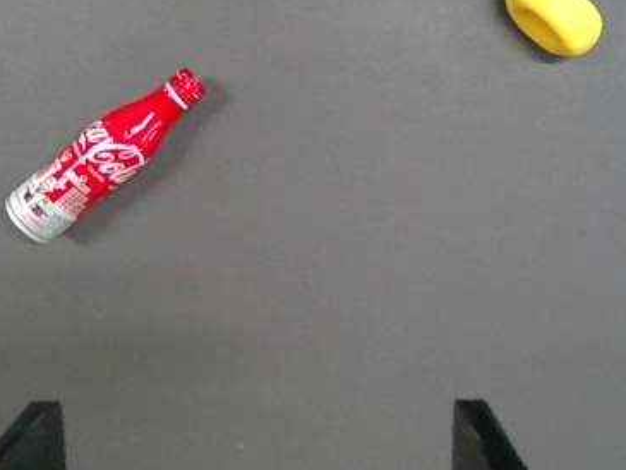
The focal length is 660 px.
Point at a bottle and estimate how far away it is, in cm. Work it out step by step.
Pixel: (102, 162)
Endpoints: (18, 229), (198, 77)
Apparent size = sqrt((198 - 18)^2 + (229 - 77)^2) = 236 px
True size: about 19.4 cm
Distance = focal length * true size / apparent size = 660 * 19.4 / 236 = 54.3 cm
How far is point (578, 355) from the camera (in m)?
0.612
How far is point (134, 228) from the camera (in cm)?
58.6
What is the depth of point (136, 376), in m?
0.602
